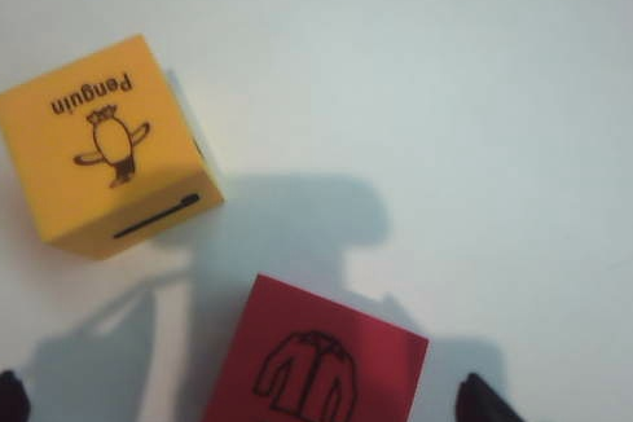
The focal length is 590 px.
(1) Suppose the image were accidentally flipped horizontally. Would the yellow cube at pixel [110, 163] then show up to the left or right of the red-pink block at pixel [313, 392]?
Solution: Right.
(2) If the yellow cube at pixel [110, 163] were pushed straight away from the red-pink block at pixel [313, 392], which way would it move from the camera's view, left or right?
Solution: Left.
